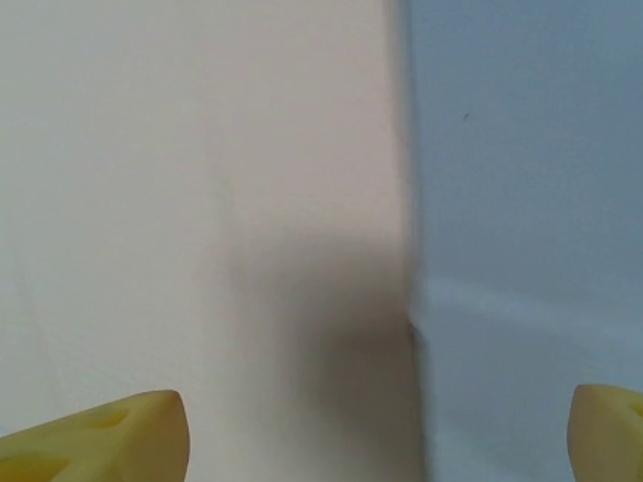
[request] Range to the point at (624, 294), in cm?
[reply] around 21.2 cm
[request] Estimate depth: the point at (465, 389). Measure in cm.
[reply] around 25.7 cm
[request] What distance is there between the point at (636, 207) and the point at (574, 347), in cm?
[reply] around 6.2 cm
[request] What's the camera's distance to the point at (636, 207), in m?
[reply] around 0.202 m
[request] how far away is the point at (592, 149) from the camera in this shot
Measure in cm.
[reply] around 20.6 cm
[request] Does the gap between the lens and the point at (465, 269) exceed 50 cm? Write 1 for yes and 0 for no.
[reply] 0
